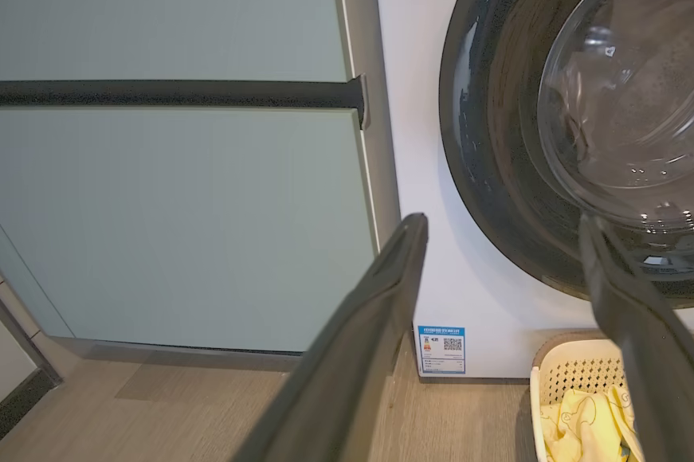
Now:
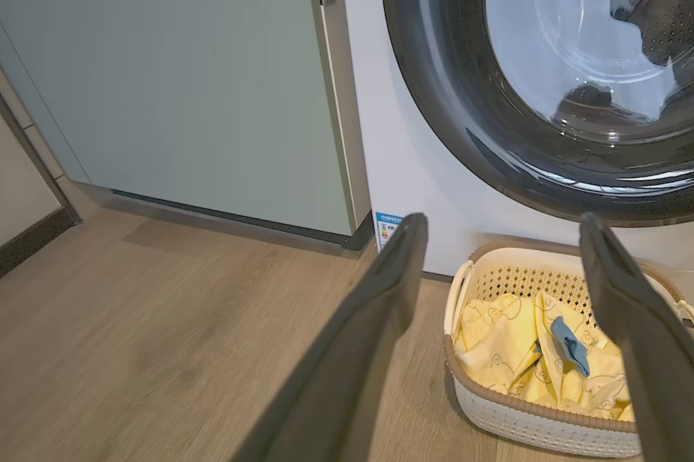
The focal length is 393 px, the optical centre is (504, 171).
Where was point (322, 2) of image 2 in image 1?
[361, 128]
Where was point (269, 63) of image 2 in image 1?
[303, 193]
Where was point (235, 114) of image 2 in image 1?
[259, 248]
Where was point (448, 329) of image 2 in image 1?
[541, 457]
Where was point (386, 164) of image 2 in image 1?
[430, 277]
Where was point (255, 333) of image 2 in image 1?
out of view
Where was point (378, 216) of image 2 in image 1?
[420, 329]
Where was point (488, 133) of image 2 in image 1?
[548, 237]
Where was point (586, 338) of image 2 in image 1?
hidden
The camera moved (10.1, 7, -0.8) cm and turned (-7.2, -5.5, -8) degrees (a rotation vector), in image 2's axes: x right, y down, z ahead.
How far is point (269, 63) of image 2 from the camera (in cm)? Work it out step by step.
In image 1: (303, 193)
Lens distortion: small
Corrected for the turn = (303, 193) rotated by (7.2, 5.5, 8) degrees = (350, 119)
Disparity in x = 350 − 269 = 81 px
Pixels from centre = 350 − 504 = -154 px
Depth = (focal length × move right − pixels from centre × move ahead) / disparity = (393 × 10.1 − (-154) × (-0.8)) / 81 = (3969.3 − 123.2) / 81 = 3846.1 / 81 = 47.5 cm
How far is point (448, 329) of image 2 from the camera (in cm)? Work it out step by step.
In image 1: (541, 457)
Lens distortion: small
Corrected for the turn = (541, 457) rotated by (7.2, 5.5, 8) degrees = (541, 394)
Disparity in x = 541 − 448 = 93 px
Pixels from centre = 541 − 504 = 37 px
Depth = (focal length × move right − pixels from centre × move ahead) / disparity = (393 × 10.1 − 37 × (-0.8)) / 93 = (3969.3 − (-29.6)) / 93 = 3998.9 / 93 = 43.0 cm
